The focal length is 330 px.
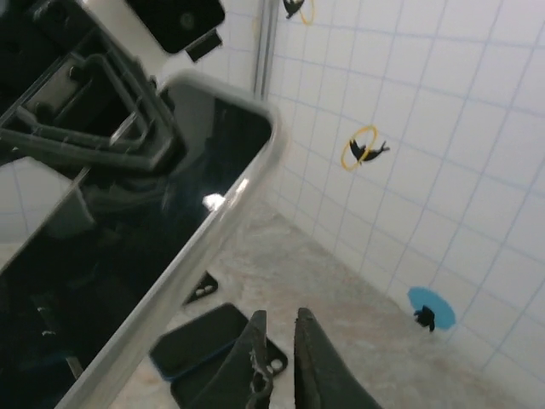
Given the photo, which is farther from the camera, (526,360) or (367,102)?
(367,102)

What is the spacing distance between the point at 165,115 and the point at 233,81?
73.4 cm

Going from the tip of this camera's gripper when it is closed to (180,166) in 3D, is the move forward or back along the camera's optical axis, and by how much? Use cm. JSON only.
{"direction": "forward", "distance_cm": 2.3}

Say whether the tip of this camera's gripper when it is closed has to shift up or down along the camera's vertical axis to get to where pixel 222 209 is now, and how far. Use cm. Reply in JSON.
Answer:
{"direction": "up", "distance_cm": 3.3}

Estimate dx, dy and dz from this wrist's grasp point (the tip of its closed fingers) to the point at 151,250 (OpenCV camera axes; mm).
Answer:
(-42, -20, 11)

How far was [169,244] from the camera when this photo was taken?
104 millimetres

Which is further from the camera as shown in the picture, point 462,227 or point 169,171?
point 462,227

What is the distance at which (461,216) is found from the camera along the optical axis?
1.676ft

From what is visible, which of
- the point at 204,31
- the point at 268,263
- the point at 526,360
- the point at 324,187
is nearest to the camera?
the point at 204,31

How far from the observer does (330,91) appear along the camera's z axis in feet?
2.240

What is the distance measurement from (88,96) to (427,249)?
55.5cm

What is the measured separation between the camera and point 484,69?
1.492 ft

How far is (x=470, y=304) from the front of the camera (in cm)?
52.1

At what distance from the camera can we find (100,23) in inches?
6.27

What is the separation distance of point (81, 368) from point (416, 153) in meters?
0.560

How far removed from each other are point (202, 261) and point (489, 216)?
1.651ft

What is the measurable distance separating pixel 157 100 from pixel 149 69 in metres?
0.064

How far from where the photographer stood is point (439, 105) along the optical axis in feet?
1.675

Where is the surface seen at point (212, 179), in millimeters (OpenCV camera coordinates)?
(-21, -8, 110)

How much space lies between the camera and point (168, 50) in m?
0.185

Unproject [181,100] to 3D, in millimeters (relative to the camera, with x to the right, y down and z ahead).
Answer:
(-38, -42, 134)

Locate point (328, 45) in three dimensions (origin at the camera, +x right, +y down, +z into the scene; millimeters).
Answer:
(105, -320, 666)

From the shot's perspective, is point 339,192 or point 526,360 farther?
point 339,192

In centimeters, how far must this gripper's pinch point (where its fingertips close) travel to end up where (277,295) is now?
51.6

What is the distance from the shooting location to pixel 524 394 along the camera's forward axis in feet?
1.565

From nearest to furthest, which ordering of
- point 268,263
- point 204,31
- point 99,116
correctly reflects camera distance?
1. point 99,116
2. point 204,31
3. point 268,263

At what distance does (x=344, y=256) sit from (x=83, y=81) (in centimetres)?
64.9
